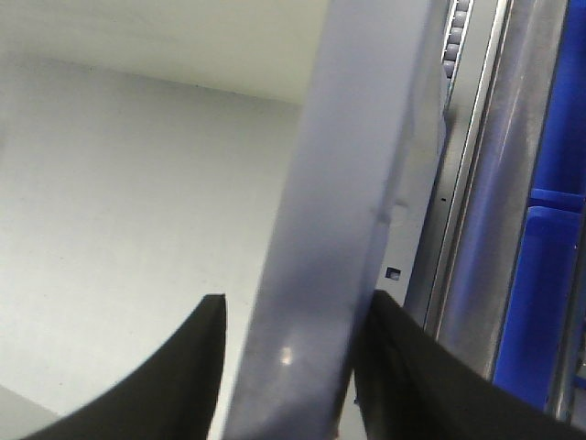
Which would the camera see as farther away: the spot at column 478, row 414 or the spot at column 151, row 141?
The spot at column 151, row 141 is further.
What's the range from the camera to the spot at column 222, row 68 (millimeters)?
276 millimetres.
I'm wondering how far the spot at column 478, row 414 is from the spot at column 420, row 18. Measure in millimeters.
65 millimetres
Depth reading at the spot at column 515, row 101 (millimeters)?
Approximately 307 millimetres.
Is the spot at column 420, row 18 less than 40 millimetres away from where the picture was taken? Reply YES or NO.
NO.
